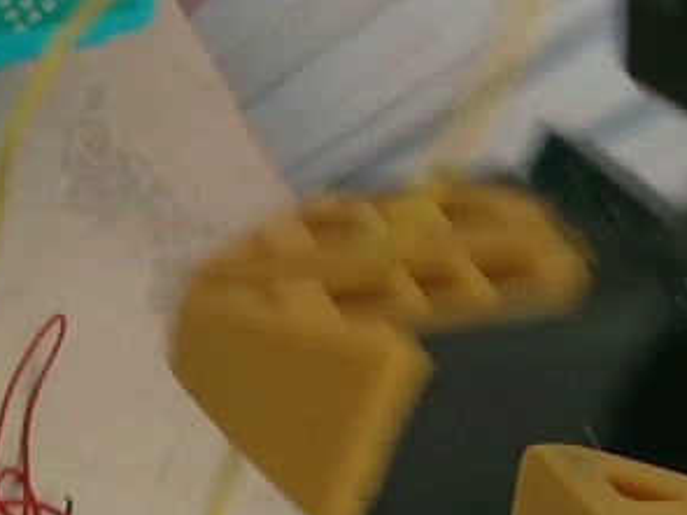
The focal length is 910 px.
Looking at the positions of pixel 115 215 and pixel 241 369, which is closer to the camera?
pixel 241 369

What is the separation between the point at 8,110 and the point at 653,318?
49.5cm

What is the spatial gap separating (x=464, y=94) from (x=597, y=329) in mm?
644

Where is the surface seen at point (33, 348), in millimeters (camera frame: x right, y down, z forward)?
(-172, 51, 496)

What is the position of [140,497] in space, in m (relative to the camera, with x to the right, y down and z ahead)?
(-0.114, 0.134, 0.515)

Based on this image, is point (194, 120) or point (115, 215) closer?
point (115, 215)

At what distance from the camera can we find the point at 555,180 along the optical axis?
0.191m

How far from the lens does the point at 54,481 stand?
473 millimetres

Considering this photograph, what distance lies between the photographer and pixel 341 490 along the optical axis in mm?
137

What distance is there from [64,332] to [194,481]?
120 mm

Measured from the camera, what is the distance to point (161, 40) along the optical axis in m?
0.718

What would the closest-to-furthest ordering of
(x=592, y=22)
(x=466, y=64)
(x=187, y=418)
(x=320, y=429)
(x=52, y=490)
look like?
(x=320, y=429)
(x=52, y=490)
(x=187, y=418)
(x=592, y=22)
(x=466, y=64)

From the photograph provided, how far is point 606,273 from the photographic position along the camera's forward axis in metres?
0.145

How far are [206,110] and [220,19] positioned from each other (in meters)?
0.143

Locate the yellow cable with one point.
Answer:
(45,71)

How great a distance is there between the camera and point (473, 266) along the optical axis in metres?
0.147

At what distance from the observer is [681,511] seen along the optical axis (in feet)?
0.267

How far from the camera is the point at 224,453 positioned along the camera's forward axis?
0.584 m
